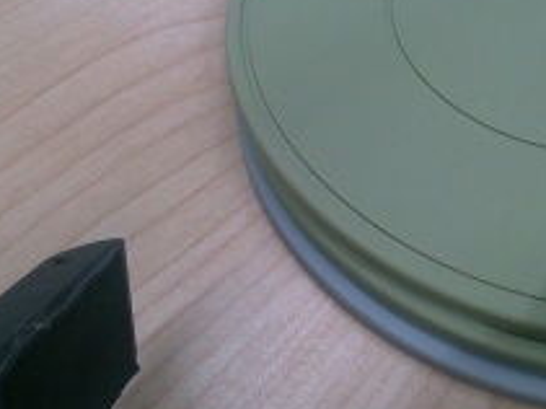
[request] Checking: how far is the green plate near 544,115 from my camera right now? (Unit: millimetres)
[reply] Estimated at 104 millimetres.
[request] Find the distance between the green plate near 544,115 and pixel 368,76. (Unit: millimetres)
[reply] approx 35 millimetres
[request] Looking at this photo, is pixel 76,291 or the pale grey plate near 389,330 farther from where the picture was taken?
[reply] Looks like the pale grey plate near 389,330.
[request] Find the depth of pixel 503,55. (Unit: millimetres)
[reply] That's 116 millimetres.
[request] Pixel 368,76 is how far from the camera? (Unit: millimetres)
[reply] 113 millimetres or so.
